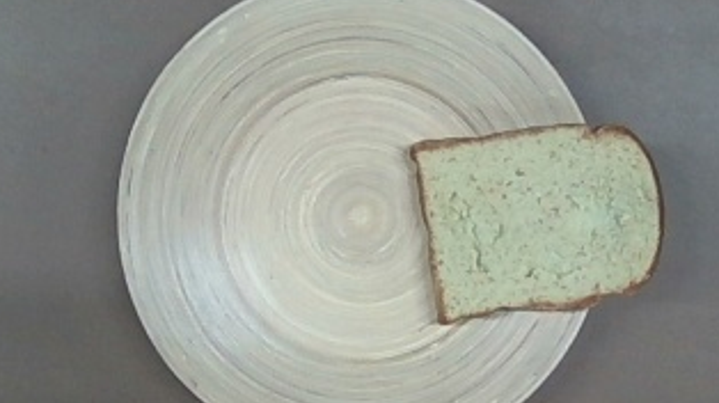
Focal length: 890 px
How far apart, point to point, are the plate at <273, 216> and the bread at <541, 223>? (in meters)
0.171 meters.
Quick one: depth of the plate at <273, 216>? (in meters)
0.575 meters.
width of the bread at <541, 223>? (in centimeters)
14.1 centimeters.
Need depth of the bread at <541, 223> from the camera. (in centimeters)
53.0 centimeters.
